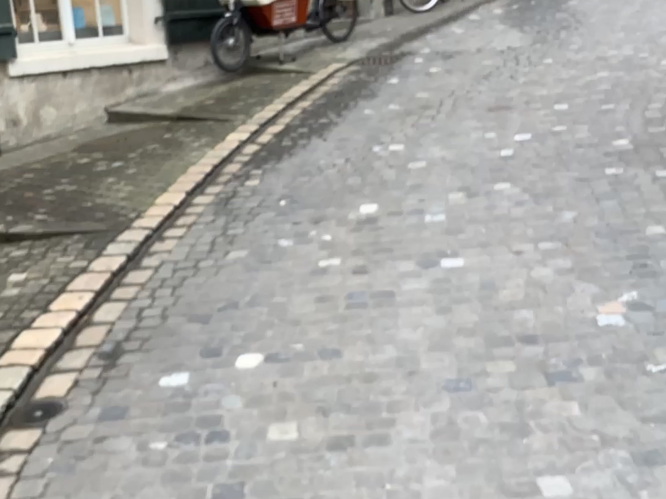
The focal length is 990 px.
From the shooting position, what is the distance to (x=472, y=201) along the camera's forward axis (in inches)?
196

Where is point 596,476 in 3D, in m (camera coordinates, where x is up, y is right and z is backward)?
(-0.60, 0.69, -2.66)

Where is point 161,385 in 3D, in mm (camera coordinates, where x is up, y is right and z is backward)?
(-478, -607, -3478)

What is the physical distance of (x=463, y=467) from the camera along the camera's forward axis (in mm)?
2772

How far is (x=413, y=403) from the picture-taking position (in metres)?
3.15

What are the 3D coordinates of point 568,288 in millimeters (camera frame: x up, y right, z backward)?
(-150, 904, -3846)

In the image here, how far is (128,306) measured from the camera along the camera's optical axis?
4.23 metres

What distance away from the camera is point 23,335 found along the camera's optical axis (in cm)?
392

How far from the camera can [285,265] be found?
14.7ft

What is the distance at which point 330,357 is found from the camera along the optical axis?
353cm

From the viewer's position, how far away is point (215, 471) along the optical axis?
9.43ft

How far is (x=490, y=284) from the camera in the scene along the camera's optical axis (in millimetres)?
3982
